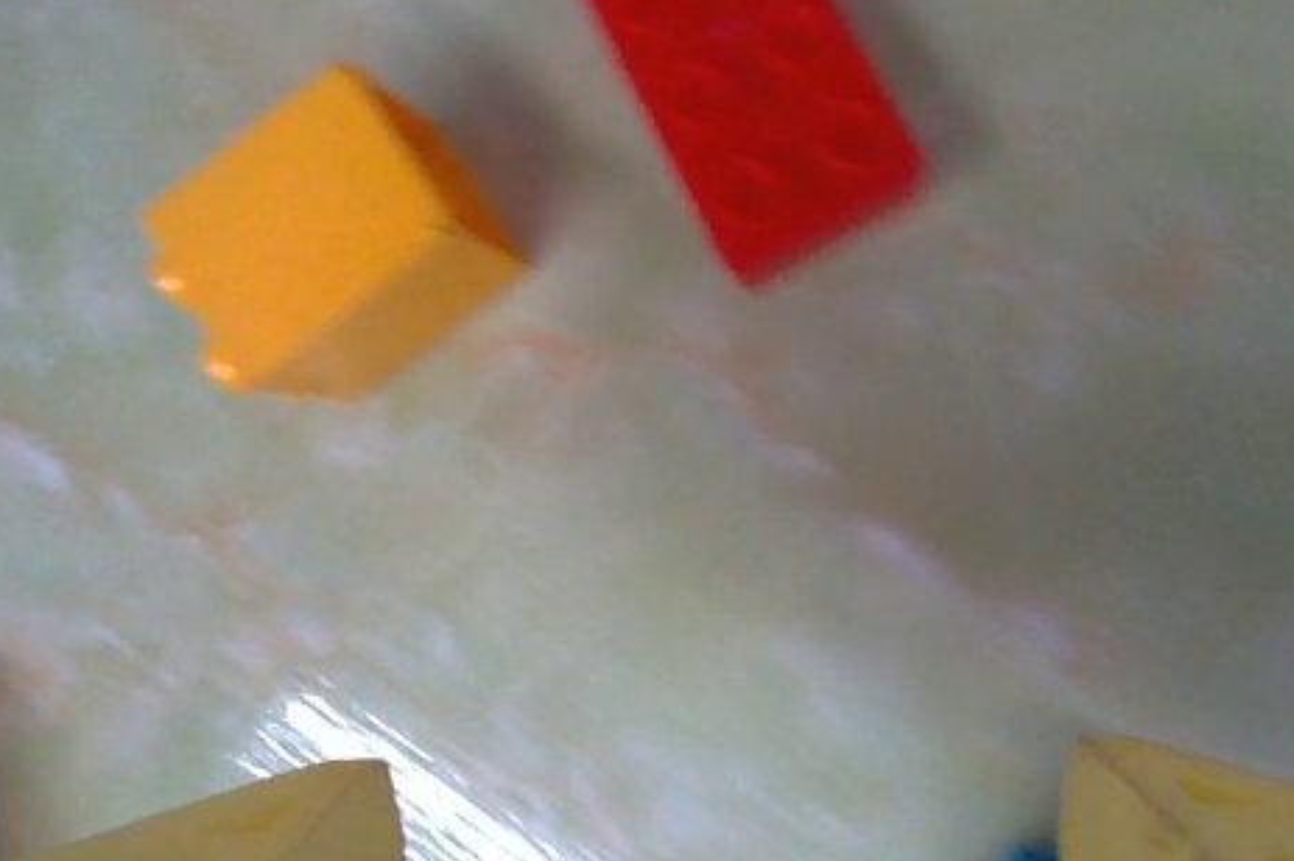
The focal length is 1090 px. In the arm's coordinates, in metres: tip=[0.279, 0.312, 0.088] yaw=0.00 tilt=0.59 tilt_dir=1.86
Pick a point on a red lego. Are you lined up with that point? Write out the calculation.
Red lego: pixel (792, 146)
Spot straight below the gripper: (821, 676)
Offset right in the picture ≈ 0.001 m
Offset up in the picture ≈ 0.075 m
Picture right, in the arm's axes = (cos(yaw), sin(yaw)) = (cos(0.00), sin(0.00)) = (1.000, 0.000)
Picture up, in the arm's axes = (-sin(yaw), cos(yaw)) = (0.000, 1.000)
Move = offset right × picture right + offset up × picture up = 0.001 × (1.000, 0.000) + 0.075 × (0.000, 1.000) = (0.001, 0.075) m
Target = tip + move = (0.279, 0.312) + (0.001, 0.075) = (0.280, 0.387) m
Length of the move = √(0.001² + 0.075²) = 0.075 m
Lined up (within 0.02 m)? 0.075 ≥ 0.02, so no
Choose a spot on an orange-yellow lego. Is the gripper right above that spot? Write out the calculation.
Orange-yellow lego: pixel (331, 244)
Spot straight below the gripper: (821, 676)
Offset right in the picture ≈ -0.062 m
Offset up in the picture ≈ 0.063 m
Picture right, in the arm's axes = (cos(yaw), sin(yaw)) = (cos(0.00), sin(0.00)) = (1.000, 0.000)
Picture up, in the arm's axes = (-sin(yaw), cos(yaw)) = (0.000, 1.000)
Move = offset right × picture right + offset up × picture up = -0.062 × (1.000, 0.000) + 0.063 × (0.000, 1.000) = (-0.062, 0.063) m
Target = tip + move = (0.279, 0.312) + (-0.062, 0.063) = (0.217, 0.375) m
Length of the move = √((-0.062)² + 0.063²) = 0.088 m
Lined up (within 0.02 m)? 0.088 ≥ 0.02, so no
